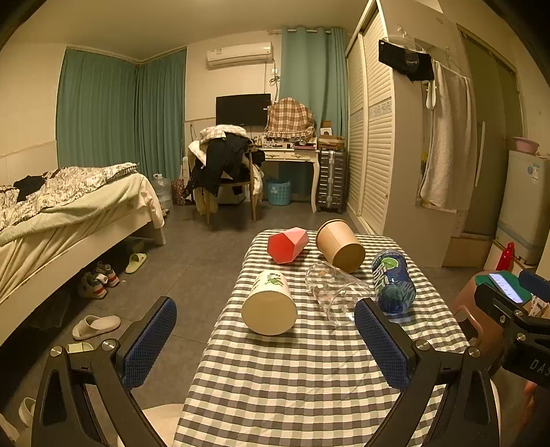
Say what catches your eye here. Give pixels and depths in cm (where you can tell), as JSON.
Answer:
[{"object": "blue plastic cup", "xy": [393, 281], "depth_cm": 28.2}, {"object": "checked tablecloth", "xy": [291, 376], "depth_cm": 20.0}, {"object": "brown paper cup", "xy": [339, 246], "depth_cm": 38.6}, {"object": "clear glass cup", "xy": [335, 290]}, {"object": "wardrobe", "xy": [375, 136], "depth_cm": 156.9}, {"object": "bed", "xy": [62, 207]}]

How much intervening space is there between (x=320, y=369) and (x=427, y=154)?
1392 millimetres

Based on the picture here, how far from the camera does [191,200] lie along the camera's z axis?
104.35 inches

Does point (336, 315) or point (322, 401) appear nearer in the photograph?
point (322, 401)

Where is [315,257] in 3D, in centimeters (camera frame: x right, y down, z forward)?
(8.9, 7.4, 46.9)

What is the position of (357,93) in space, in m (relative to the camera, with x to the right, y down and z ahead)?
(0.888, -1.401, 1.904)

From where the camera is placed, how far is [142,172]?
3108mm

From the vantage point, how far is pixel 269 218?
7.377 feet

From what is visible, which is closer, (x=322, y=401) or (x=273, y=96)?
(x=322, y=401)

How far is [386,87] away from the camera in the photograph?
1.19 metres

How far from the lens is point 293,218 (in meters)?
2.25

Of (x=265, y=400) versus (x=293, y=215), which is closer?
(x=265, y=400)

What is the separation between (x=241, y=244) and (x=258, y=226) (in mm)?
403

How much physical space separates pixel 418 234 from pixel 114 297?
1973 mm

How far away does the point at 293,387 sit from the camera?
7.26 inches

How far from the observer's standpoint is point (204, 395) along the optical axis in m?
0.17

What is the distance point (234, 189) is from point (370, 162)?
1500mm

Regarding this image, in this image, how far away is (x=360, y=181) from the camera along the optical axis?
79.18 inches
